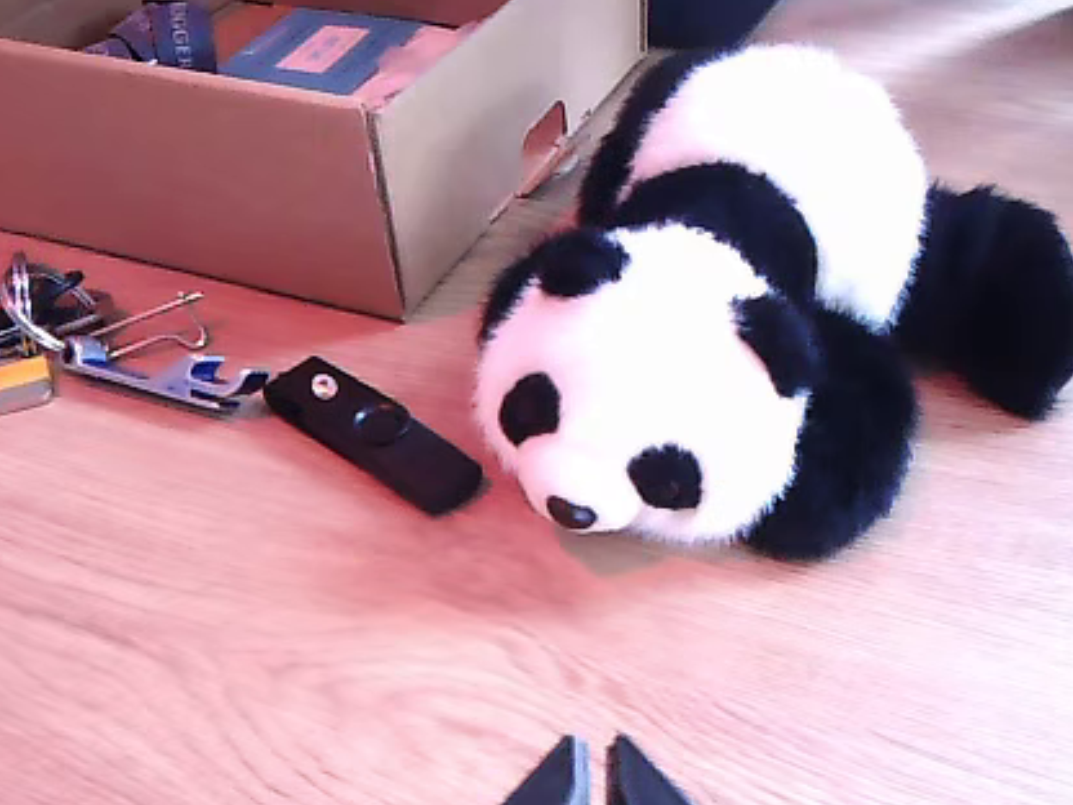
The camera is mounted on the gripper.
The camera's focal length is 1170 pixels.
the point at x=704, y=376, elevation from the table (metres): 0.051
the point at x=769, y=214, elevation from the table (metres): 0.060
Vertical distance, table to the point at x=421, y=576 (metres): 0.000
